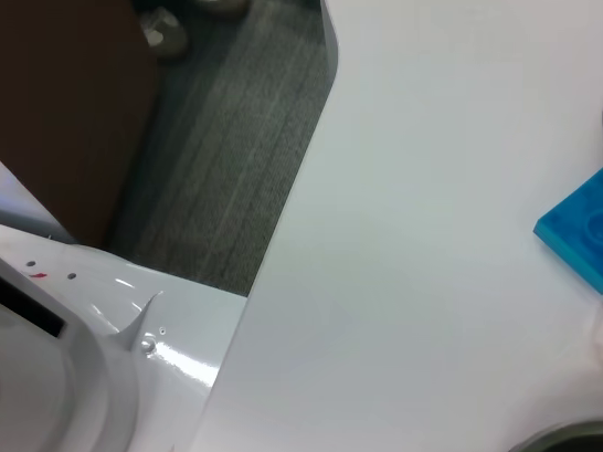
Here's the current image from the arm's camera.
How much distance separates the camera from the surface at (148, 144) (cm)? 113.4 centimetres
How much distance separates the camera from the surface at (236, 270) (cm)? 102.3 centimetres
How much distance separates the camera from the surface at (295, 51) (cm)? 118.6 centimetres
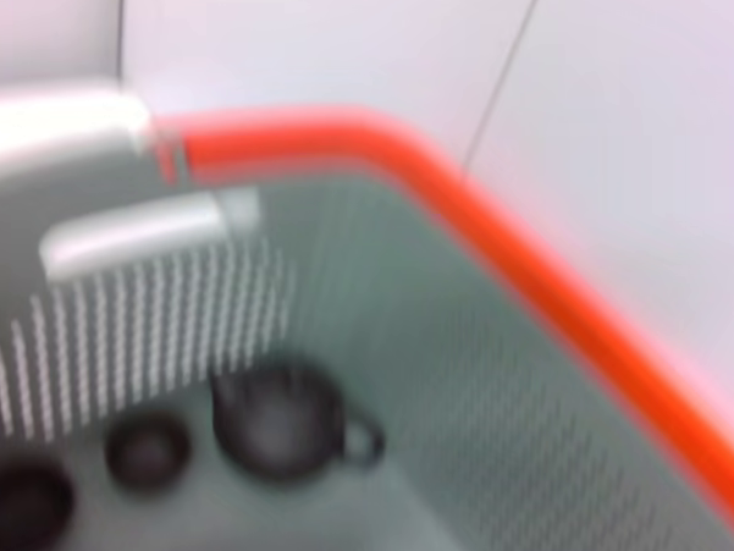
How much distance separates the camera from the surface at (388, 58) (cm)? 40.6 centimetres
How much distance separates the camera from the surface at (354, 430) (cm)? 46.0 centimetres
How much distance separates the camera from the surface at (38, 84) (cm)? 64.9 centimetres
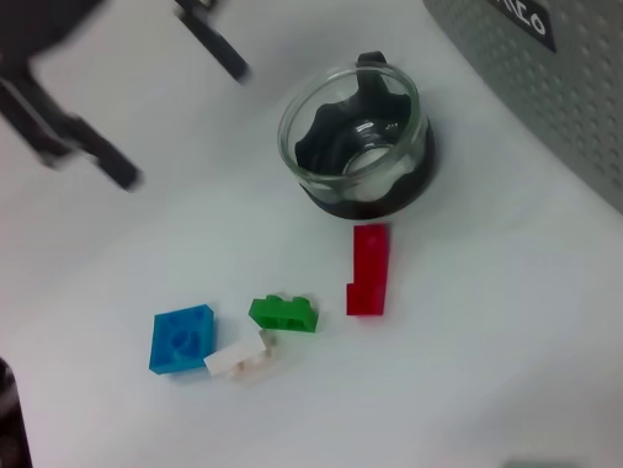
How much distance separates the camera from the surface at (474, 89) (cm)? 40.7 centimetres
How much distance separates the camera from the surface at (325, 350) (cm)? 36.7 centimetres
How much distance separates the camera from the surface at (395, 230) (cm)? 38.4 centimetres
